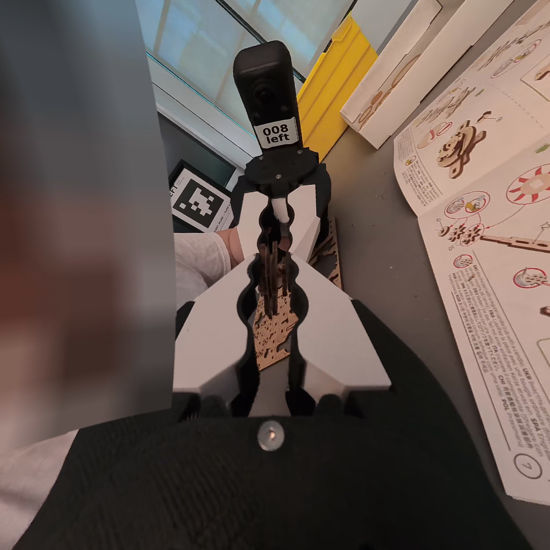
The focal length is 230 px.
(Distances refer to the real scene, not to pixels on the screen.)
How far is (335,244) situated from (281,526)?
0.788 ft

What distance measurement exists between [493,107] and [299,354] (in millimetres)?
193

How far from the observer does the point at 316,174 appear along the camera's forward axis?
21.5 cm

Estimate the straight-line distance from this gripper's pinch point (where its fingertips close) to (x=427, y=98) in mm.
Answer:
256

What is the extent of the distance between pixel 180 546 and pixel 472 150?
0.711 ft

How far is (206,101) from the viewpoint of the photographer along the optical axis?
7.958ft

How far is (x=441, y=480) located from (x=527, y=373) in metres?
0.077

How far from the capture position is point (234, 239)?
1.595 ft

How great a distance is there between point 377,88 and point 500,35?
0.221 m

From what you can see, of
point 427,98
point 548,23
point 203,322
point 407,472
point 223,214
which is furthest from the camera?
point 223,214

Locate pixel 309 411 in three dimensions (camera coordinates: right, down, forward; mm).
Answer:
(26, 102, 172)

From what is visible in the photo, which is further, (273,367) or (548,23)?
(273,367)

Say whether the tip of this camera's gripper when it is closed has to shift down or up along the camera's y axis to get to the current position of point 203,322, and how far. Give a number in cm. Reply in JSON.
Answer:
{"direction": "down", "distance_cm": 3.1}

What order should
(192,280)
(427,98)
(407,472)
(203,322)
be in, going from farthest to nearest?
(192,280)
(427,98)
(203,322)
(407,472)

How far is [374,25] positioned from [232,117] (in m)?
1.504

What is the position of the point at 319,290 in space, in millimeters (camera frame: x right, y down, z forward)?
(19, 7, 101)

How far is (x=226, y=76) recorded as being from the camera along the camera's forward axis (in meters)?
2.339

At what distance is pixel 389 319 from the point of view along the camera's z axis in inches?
6.01

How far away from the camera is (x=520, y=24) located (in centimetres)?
17.3

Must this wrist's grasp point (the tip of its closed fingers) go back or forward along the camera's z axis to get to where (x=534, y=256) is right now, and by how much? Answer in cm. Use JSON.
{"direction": "back", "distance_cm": 5.1}

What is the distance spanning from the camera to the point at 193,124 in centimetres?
245.4

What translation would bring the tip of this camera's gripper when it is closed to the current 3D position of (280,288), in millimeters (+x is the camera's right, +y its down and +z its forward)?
(10, 32, 182)

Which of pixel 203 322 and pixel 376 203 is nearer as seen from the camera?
pixel 203 322

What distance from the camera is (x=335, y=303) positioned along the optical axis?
3.67 inches

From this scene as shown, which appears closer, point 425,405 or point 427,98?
point 425,405

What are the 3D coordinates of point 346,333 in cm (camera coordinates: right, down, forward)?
(2.5, 2.0, 8.0)

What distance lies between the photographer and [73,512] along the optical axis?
4.1 centimetres
